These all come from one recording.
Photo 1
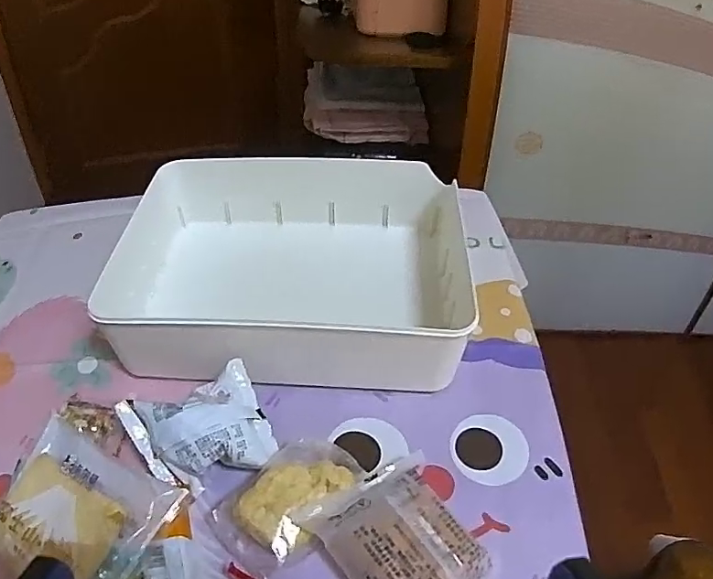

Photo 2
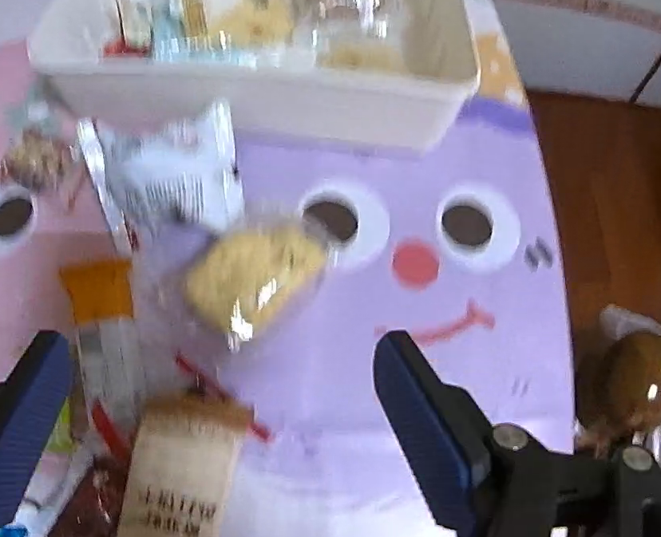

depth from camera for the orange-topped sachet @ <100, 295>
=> about 29 cm
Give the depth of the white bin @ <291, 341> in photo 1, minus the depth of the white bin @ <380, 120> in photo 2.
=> 11 cm
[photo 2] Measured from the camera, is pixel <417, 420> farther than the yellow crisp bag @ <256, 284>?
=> no
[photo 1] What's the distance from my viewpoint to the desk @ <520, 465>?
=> about 43 cm
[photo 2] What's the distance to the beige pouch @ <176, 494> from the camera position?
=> about 25 cm
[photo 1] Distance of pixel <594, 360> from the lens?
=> about 141 cm
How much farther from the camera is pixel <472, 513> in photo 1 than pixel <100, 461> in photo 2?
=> 14 cm
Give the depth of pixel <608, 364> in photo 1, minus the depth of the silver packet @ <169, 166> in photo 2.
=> 112 cm
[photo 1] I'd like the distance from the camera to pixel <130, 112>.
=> about 161 cm
